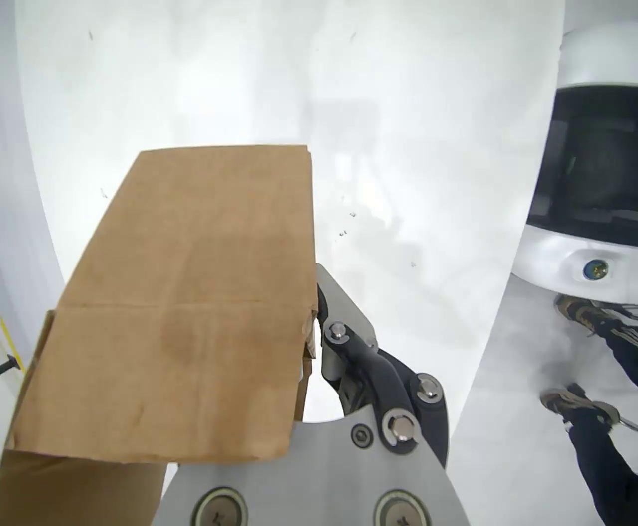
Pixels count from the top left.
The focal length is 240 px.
Query: How far does the camera sit from pixel x=185, y=138?
(A) 24.1 centimetres
(B) 13.0 centimetres
(C) 44.8 centimetres
Result: (A)
Query: Tell me if pixel x=174, y=163 is nearer to the camera than 17 centimetres.
(A) Yes
(B) No
Result: (A)
Query: Compare the depth of pixel x=148, y=31 and pixel x=270, y=150. Which is farther?
(A) pixel x=270, y=150
(B) pixel x=148, y=31
Result: (B)
Query: Work out which of pixel x=389, y=219 and pixel x=500, y=363 is closer to the camera.
(A) pixel x=500, y=363
(B) pixel x=389, y=219
Result: (B)
